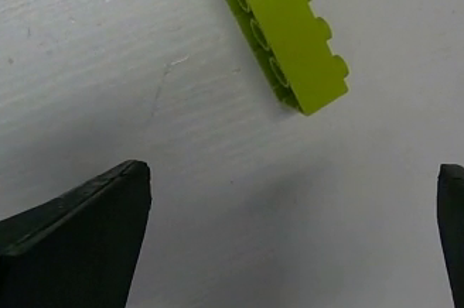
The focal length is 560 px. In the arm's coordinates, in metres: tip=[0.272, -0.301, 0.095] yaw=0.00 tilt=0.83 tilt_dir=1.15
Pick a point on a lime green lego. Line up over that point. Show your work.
Lime green lego: pixel (279, 23)
Going straight down, the gripper lands at: (216, 126)
Error right in the picture ~ 0.015 m
Error up in the picture ~ 0.040 m
Picture right, in the arm's axes = (cos(yaw), sin(yaw)) = (cos(0.00), sin(0.00)) = (1.000, 0.000)
Picture up, in the arm's axes = (-sin(yaw), cos(yaw)) = (0.000, 1.000)
Move = error right * picture right + error up * picture up = 0.015 * (1.000, 0.000) + 0.040 * (0.000, 1.000) = (0.015, 0.040) m
Goal = tip + move = (0.272, -0.301) + (0.015, 0.040) = (0.287, -0.261) m
Length of the move = sqrt(0.015**2 + 0.040**2) = 0.043 m
Lined up already (within 0.02 m)? 0.043 >= 0.02, so no
